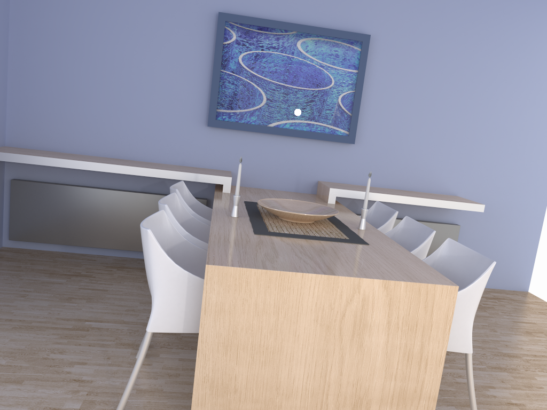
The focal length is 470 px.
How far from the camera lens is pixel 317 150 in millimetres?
4093

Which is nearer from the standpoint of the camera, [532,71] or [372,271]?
[372,271]

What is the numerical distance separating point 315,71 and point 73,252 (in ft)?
8.36

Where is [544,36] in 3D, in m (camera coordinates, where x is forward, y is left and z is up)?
(4.13, -2.36, 1.47)

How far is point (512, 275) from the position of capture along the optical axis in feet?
14.8

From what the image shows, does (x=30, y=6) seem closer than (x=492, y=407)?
No

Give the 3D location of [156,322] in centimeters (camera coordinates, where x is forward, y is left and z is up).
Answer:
(194, 48, -48)

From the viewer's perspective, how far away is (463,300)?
6.80 feet

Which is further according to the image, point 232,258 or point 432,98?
point 432,98

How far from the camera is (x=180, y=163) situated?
3.99 meters

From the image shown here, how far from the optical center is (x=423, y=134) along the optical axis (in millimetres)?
4169

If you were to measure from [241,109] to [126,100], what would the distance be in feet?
3.06

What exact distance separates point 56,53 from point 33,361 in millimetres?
2500

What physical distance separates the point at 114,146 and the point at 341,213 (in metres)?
1.96

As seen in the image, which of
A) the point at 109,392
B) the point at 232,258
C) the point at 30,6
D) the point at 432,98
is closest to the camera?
the point at 232,258

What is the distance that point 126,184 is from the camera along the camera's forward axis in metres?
3.97

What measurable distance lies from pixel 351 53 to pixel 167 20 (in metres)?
1.52

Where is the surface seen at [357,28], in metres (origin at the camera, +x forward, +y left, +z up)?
(3.95, -0.70, 1.48)

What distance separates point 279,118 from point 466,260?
2083 millimetres

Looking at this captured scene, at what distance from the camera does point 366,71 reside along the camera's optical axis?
13.2 feet

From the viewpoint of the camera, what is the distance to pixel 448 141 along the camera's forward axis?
4201mm

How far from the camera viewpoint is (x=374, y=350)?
1.89 metres

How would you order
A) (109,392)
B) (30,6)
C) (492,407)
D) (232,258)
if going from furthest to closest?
1. (30,6)
2. (492,407)
3. (109,392)
4. (232,258)
